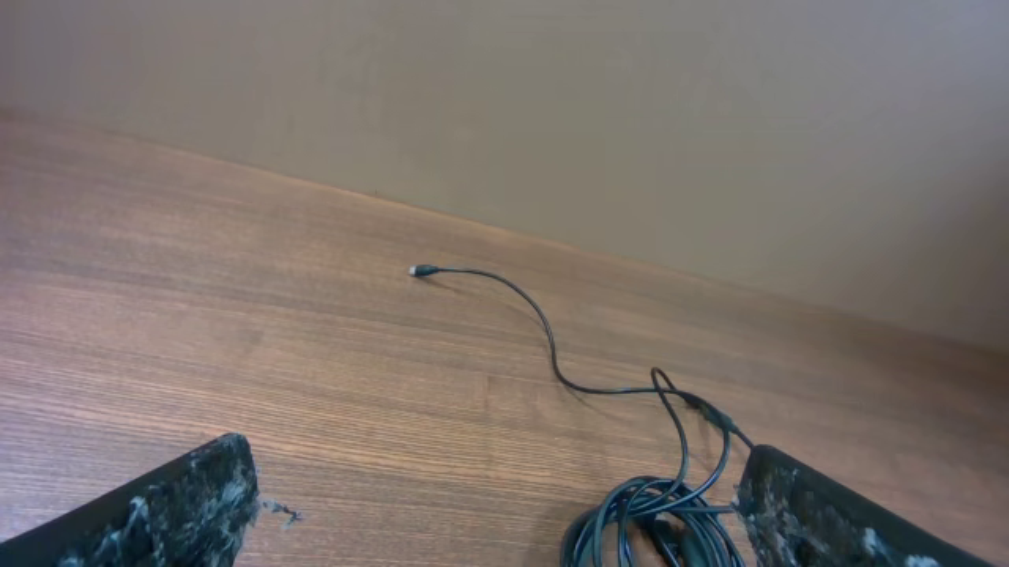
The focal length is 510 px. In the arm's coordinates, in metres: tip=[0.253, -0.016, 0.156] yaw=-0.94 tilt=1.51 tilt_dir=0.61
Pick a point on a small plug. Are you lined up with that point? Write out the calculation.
Small plug: pixel (421, 270)
Going straight down, the gripper lands: below the image
Offset right in the image ≈ -0.034 m
Offset up in the image ≈ 0.358 m
Image right, in the arm's axes = (cos(yaw), sin(yaw)) = (cos(-0.94), sin(-0.94)) = (0.590, -0.808)
Image up, in the arm's axes = (-sin(yaw), cos(yaw)) = (0.808, 0.590)
Move = offset right × image right + offset up × image up = -0.034 × (0.590, -0.808) + 0.358 × (0.808, 0.590) = (0.269, 0.239) m
New position = tip + move = (0.253, -0.016) + (0.269, 0.239) = (0.522, 0.223) m
Distance to move = √(0.269² + 0.239²) = 0.360 m
Lined up (within 0.02 m)? 0.360 ≥ 0.02, so no
